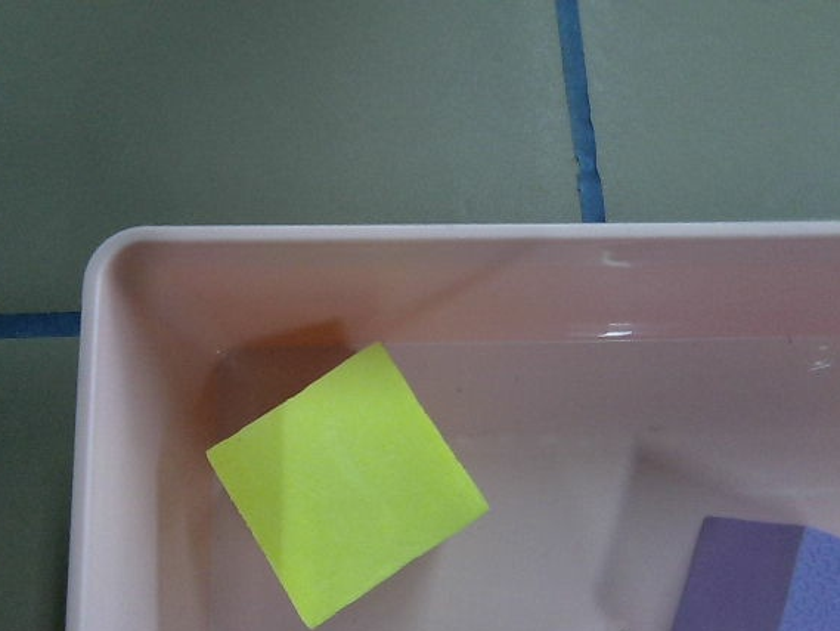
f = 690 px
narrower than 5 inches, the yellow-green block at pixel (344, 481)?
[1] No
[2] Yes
2
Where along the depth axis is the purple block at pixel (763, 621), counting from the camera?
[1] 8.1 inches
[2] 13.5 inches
1
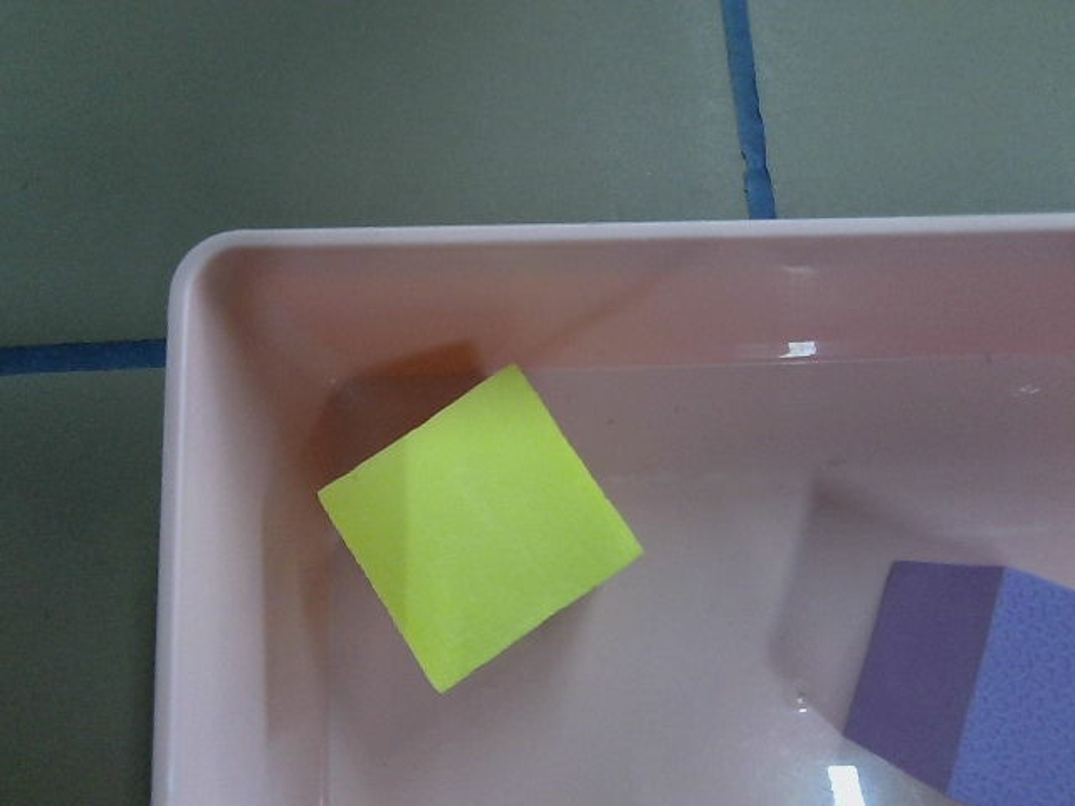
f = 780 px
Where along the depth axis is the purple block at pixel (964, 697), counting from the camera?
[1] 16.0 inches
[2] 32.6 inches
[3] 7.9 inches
3
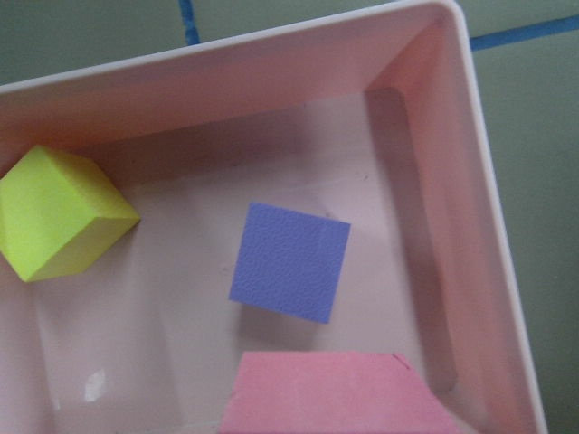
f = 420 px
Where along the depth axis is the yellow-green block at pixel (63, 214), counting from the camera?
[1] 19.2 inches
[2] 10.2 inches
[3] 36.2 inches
2
